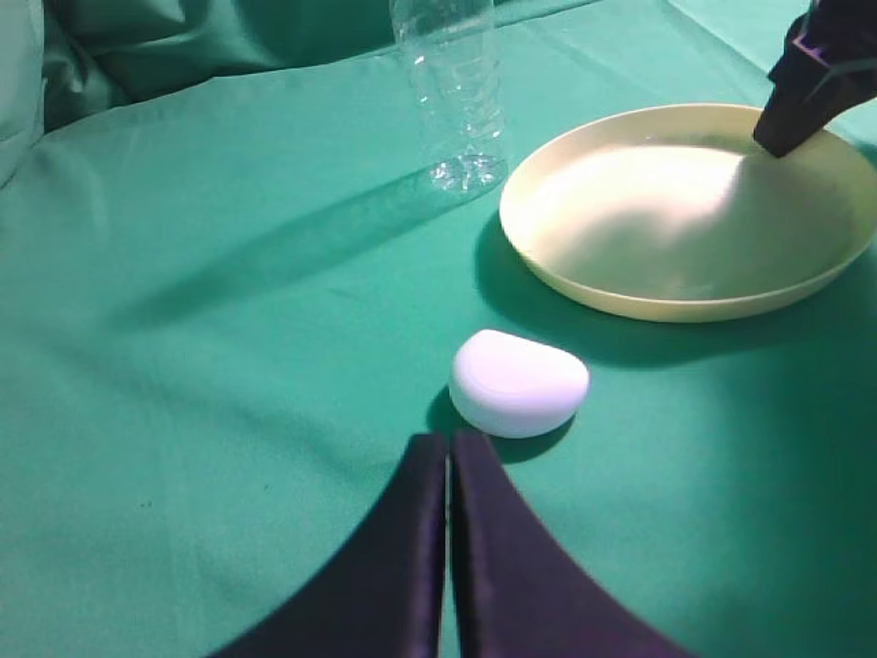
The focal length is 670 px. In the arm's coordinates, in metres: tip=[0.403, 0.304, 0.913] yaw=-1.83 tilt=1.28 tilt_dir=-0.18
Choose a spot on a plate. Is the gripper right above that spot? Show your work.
Plate: at (658, 233)
Going straight down, the gripper lands: below the picture
Error right in the picture ≈ 0.086 m
Error up in the picture ≈ 0.238 m
Picture right, in the arm's axes = (cos(yaw), sin(yaw)) = (cos(-1.83), sin(-1.83)) = (-0.256, -0.967)
Picture up, in the arm's axes = (-sin(yaw), cos(yaw)) = (0.967, -0.256)
Move = error right · picture right + error up · picture up = 0.086 · (-0.256, -0.967) + 0.238 · (0.967, -0.256) = (0.208, -0.144) m
New position = tip + move = (0.403, 0.304) + (0.208, -0.144) = (0.611, 0.160) m
Distance to move = √(0.208² + (-0.144)²) = 0.253 m
Lined up (within 0.02 m)? 0.253 ≥ 0.02, so no
